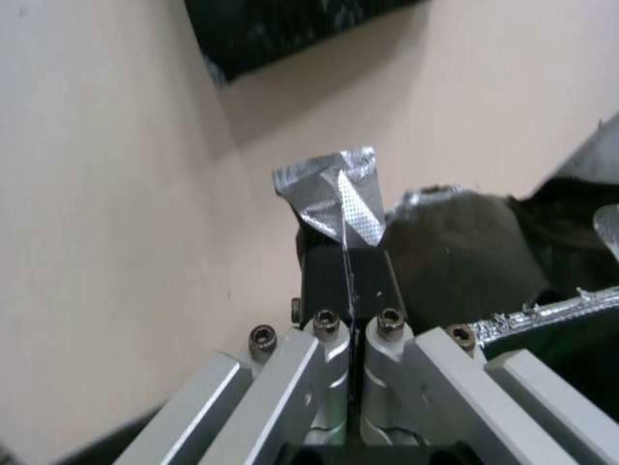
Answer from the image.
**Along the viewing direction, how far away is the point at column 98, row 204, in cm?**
38.1 cm

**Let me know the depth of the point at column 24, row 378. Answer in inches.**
16.9 in

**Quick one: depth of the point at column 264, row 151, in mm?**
425 mm

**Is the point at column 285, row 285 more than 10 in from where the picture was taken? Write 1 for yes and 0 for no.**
1

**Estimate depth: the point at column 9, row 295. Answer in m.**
0.386 m

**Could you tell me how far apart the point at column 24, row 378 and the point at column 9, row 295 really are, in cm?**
10.3 cm

